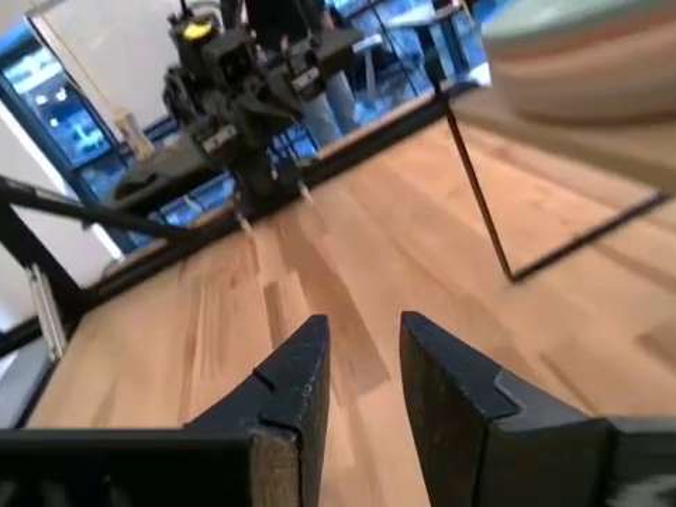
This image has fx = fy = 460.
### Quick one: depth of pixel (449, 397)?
Roughly 7.4 cm from the viewpoint.

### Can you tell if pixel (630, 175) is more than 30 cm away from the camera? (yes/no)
No.

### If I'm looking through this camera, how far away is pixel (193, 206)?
107.8 cm, roughly.

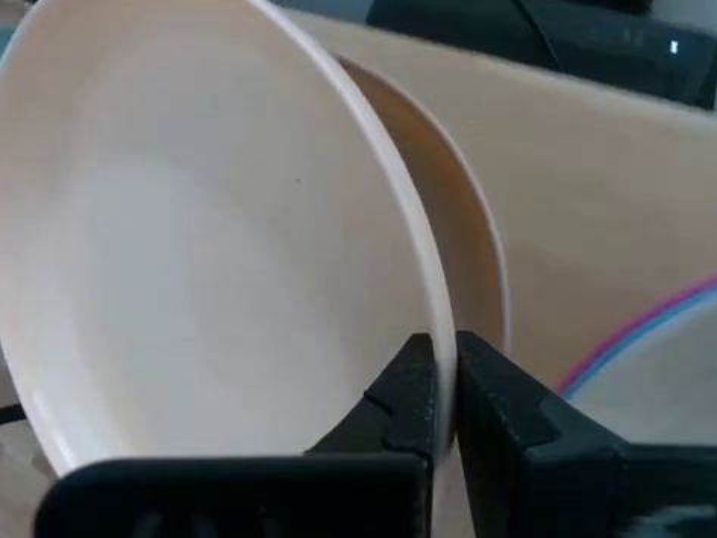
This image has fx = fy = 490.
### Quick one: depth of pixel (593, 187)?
Roughly 14.3 cm from the viewpoint.

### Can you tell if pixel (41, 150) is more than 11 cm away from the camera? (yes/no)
Yes.

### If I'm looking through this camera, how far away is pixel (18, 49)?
15.0 cm, roughly.

